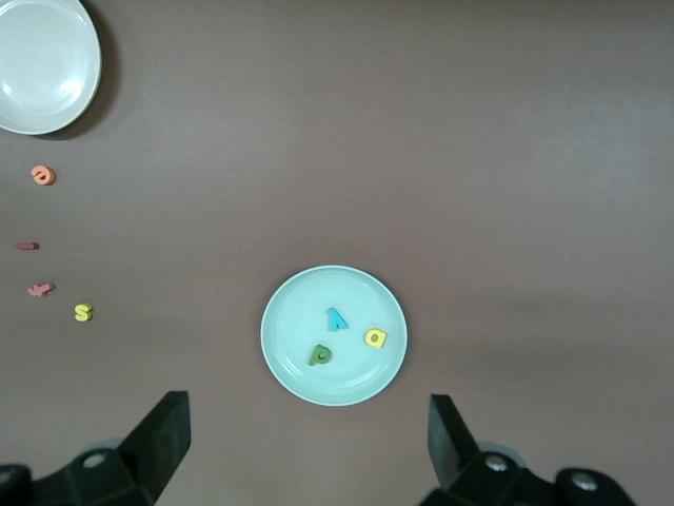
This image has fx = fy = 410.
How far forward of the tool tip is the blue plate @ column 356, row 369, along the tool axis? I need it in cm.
39.8

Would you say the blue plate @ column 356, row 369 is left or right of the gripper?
right

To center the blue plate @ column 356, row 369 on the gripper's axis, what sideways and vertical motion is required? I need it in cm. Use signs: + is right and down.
[3.9, 15.0]

